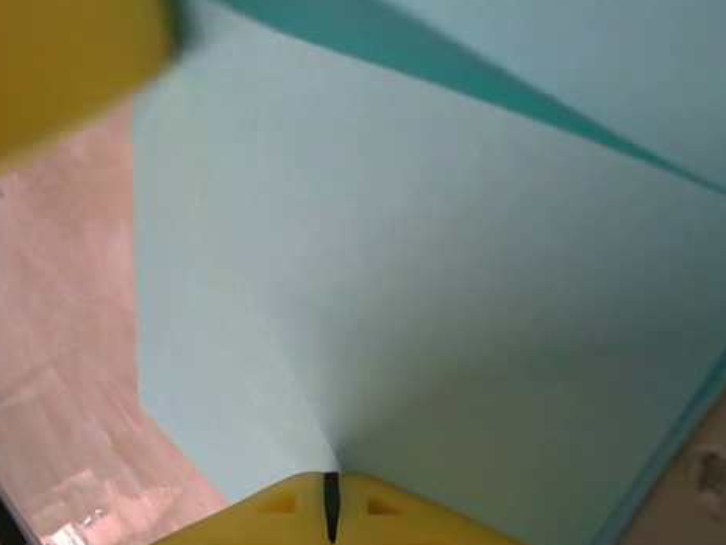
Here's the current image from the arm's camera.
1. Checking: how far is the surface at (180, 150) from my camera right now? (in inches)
About 3.9 inches from the camera.
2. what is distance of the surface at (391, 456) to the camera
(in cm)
Looks like 8.5 centimetres.
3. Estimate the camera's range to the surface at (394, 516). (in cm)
7.6 centimetres or so.
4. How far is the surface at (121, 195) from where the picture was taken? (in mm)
Close to 118 millimetres.
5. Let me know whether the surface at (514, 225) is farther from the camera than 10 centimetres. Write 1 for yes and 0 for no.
0
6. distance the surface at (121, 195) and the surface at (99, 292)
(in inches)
Around 1.3 inches, point to point.
